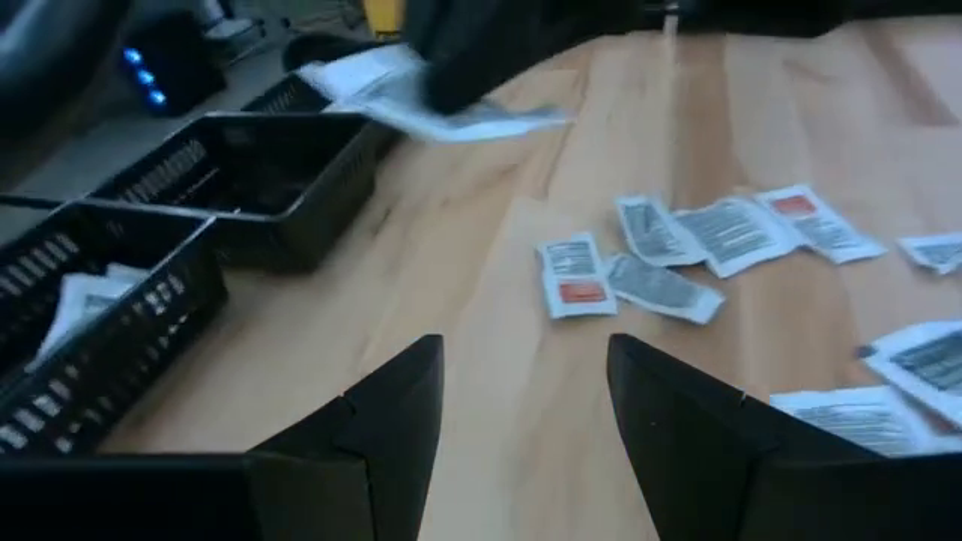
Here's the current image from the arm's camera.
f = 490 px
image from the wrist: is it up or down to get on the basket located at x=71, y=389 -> Down.
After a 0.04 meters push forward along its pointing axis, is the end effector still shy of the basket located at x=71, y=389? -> Yes.
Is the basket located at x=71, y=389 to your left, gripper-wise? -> Yes.
